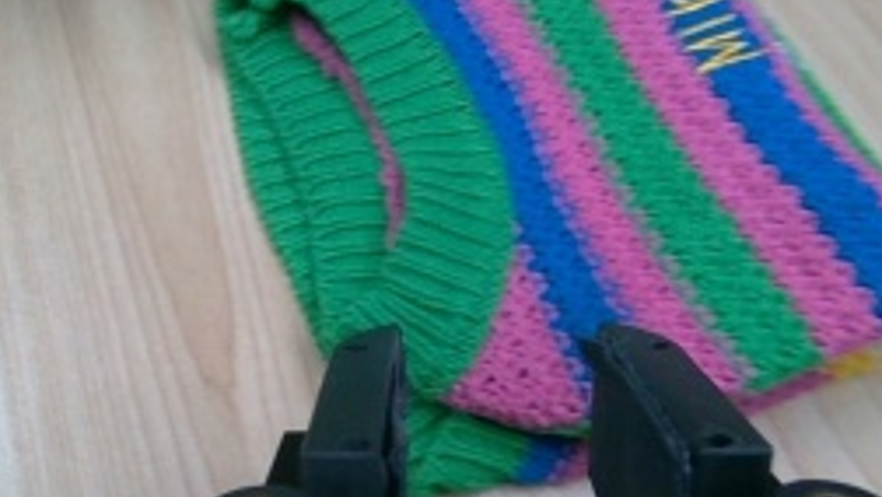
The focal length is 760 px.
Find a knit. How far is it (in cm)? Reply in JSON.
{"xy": [554, 152], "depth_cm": 16.4}
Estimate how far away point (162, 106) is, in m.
0.18
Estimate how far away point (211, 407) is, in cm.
14.9
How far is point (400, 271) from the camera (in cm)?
14.9
